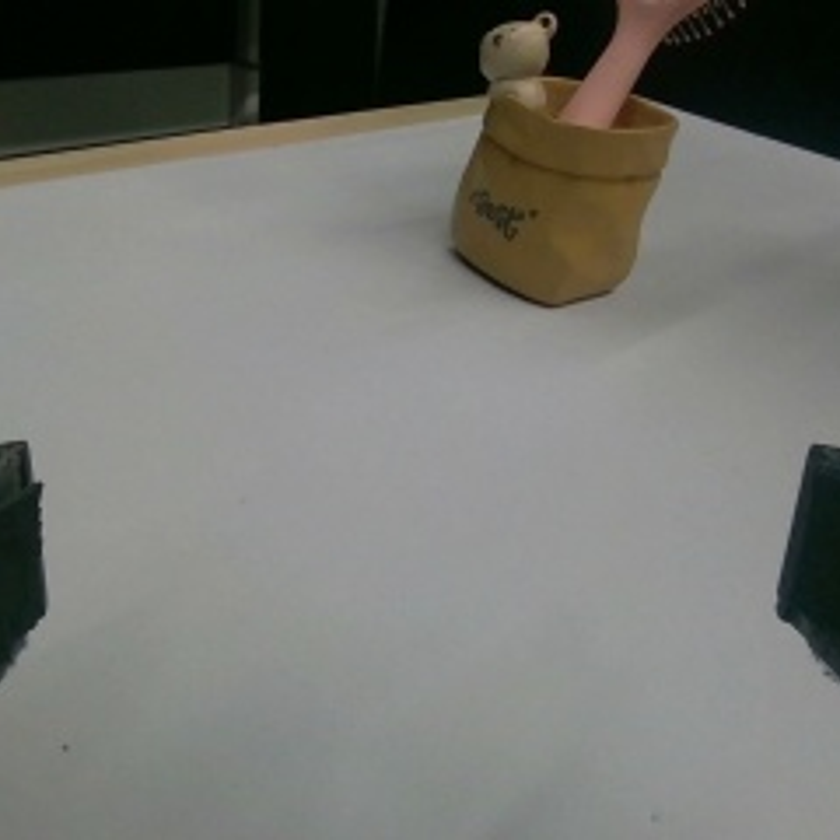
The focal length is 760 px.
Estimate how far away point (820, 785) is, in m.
0.168
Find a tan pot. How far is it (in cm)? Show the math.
Position in the image: (558, 187)
Edges: (470, 162), (640, 217)
Size in pixels = √((640 − 470)² + (217 − 162)²) = 179 px
Physical size ≈ 7.5 cm
Depth = focal length × physical size ÷ size in pixels = 760 × 7.5 ÷ 179 = 31.8 cm
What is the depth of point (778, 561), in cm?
22.3
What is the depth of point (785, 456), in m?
0.265
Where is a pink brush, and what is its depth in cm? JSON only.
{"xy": [624, 57], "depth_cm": 31.2}
